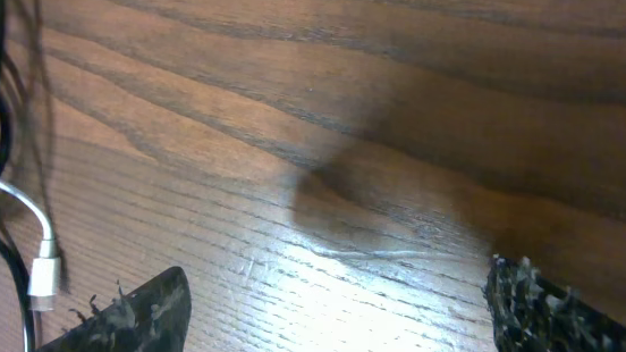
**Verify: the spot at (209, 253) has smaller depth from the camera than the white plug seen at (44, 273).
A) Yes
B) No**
A)

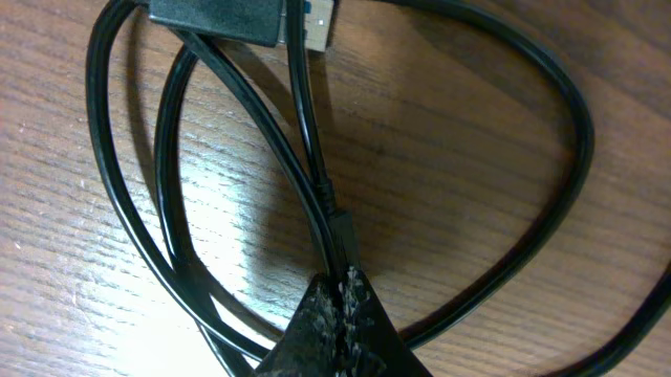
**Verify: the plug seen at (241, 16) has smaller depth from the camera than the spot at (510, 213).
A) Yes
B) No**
A)

